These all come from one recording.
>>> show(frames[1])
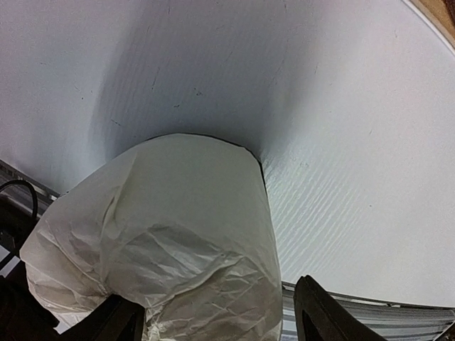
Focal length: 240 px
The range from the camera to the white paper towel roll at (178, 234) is 8 centimetres.
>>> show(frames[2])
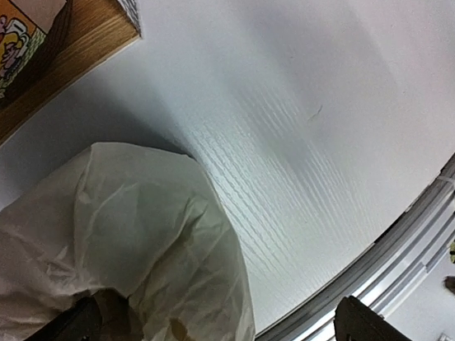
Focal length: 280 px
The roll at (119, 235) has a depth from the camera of 8 centimetres.
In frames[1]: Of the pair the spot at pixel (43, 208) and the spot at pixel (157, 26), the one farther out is the spot at pixel (43, 208).
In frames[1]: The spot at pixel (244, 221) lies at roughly 10 centimetres from the camera.
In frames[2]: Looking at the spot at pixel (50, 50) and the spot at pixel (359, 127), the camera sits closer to the spot at pixel (50, 50).
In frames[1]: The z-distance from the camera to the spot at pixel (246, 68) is 15 centimetres.
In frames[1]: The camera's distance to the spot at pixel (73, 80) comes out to 15 centimetres.
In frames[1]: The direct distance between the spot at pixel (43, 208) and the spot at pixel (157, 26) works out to 19 centimetres.
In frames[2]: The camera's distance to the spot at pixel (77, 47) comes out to 14 centimetres.
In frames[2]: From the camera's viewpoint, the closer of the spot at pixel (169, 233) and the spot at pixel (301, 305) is the spot at pixel (169, 233).
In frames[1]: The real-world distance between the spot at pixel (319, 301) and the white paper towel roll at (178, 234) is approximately 5 centimetres.
